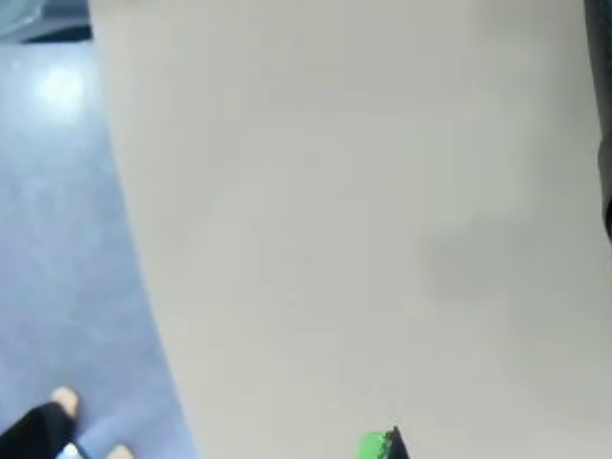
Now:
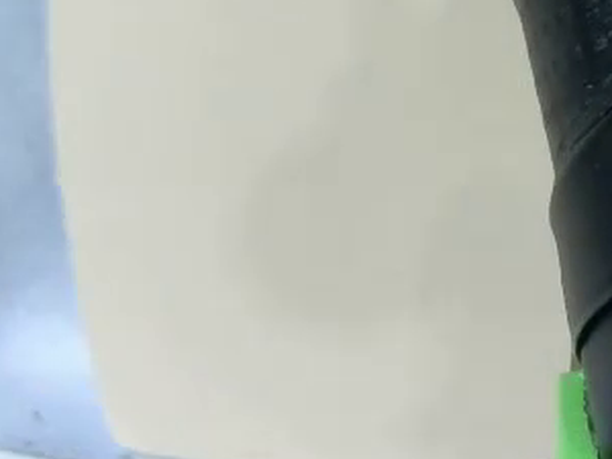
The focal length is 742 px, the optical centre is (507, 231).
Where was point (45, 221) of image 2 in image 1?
hidden
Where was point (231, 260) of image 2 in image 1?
[328, 413]
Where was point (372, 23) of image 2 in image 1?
[418, 175]
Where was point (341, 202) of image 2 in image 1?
[422, 353]
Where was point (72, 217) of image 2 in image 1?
[178, 379]
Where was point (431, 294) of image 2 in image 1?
[526, 434]
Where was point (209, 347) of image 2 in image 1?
out of view
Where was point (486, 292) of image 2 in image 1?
[581, 428]
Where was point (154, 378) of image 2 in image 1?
out of view
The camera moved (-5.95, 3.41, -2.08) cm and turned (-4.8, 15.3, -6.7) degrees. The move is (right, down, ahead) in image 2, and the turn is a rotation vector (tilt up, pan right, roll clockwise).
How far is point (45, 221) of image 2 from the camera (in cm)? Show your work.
In image 1: hidden, so can't triangulate
Depth ~ 132.6 cm
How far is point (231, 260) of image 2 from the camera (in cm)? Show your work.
In image 1: (328, 413)
Lens distortion: too large to triangulate
Depth ~ 37.1 cm
